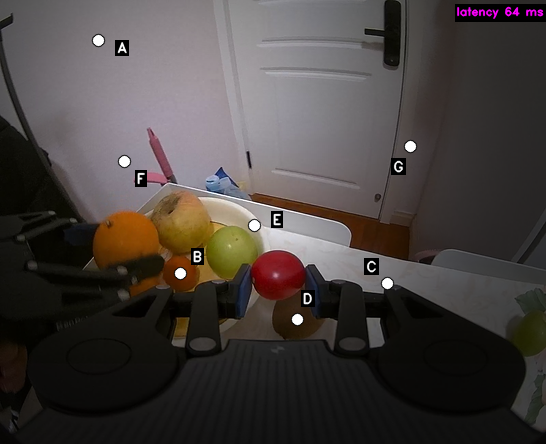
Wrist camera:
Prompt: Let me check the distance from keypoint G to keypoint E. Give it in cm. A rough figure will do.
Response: 100 cm

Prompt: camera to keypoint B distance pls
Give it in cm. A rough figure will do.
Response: 25 cm

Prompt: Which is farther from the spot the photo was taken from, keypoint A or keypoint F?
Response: Keypoint F

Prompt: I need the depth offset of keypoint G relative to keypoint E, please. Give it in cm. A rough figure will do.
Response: 71 cm

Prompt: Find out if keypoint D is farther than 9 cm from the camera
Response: Yes

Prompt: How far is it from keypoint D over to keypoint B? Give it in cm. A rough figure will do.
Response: 13 cm

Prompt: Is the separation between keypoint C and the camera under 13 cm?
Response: No

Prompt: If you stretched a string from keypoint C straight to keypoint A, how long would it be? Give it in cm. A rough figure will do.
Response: 92 cm

